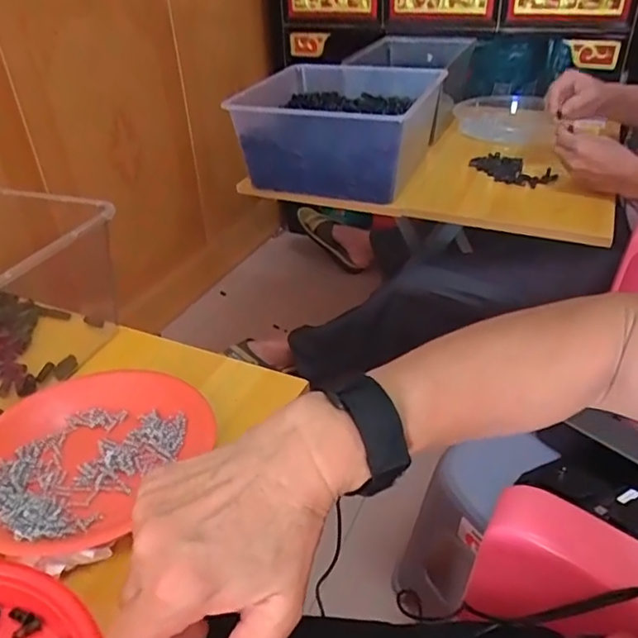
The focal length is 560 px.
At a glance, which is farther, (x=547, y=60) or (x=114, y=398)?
(x=547, y=60)

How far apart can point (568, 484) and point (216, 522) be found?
0.515 metres

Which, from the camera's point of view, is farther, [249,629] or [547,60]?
[547,60]

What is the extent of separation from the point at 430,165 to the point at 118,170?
29.45 inches

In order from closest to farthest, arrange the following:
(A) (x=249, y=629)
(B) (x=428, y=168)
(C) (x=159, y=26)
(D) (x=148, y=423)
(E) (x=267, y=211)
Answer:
(A) (x=249, y=629) < (D) (x=148, y=423) < (B) (x=428, y=168) < (C) (x=159, y=26) < (E) (x=267, y=211)

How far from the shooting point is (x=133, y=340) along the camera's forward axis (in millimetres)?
606

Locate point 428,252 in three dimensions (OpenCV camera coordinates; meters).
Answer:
(0.230, -0.140, 1.176)

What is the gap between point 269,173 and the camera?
915 millimetres

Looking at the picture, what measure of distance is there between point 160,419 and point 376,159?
531 millimetres

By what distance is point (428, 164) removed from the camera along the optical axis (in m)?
1.011

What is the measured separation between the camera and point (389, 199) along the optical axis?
89.6cm

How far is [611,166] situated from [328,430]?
78.6cm

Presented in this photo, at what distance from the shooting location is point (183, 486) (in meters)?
0.263

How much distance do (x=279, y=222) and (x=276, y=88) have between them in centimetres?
85.7

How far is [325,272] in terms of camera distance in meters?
1.731

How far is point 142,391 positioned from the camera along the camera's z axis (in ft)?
1.702

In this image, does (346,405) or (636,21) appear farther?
(636,21)

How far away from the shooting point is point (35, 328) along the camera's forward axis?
637 mm

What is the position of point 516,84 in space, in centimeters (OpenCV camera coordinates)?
(62.2, -73.6, 176.2)

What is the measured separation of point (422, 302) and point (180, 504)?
2.349 feet

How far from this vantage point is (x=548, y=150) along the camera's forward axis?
1056mm

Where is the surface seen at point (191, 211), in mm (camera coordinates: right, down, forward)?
(-359, -301, 1579)

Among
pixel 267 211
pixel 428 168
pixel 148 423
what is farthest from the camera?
pixel 267 211
